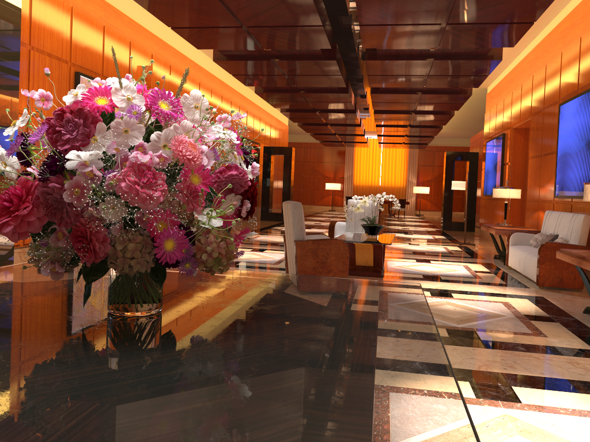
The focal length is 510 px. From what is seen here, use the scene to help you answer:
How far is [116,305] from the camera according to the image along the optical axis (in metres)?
1.31

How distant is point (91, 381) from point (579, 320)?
490 centimetres

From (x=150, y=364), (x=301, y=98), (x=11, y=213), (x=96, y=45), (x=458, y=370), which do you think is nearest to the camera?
(x=150, y=364)

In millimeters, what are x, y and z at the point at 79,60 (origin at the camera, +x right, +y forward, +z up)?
(-3000, 7118, 1960)

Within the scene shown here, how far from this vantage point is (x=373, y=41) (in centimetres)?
740

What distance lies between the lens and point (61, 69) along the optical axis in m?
6.73

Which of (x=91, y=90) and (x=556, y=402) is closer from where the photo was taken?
(x=91, y=90)

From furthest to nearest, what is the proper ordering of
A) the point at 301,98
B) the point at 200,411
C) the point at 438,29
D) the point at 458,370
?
the point at 301,98 → the point at 438,29 → the point at 458,370 → the point at 200,411

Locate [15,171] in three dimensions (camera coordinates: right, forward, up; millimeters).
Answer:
(-648, 1186, 68)

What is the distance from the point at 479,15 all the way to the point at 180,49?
6.45 m

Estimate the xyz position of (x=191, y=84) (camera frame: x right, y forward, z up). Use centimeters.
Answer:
(-226, 1111, 253)

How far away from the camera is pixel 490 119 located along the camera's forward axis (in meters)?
13.5

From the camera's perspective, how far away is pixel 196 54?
11451 mm

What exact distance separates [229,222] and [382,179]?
26967mm

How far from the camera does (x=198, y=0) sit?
6.06m

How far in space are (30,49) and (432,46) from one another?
5416 millimetres

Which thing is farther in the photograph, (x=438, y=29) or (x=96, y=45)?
(x=96, y=45)

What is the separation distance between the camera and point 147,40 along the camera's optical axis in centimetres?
911

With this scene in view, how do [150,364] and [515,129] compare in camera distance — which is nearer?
[150,364]

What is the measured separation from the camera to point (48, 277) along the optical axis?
179 centimetres

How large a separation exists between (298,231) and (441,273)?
291cm

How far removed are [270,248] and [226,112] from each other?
17.1ft

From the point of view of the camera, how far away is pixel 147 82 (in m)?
8.99
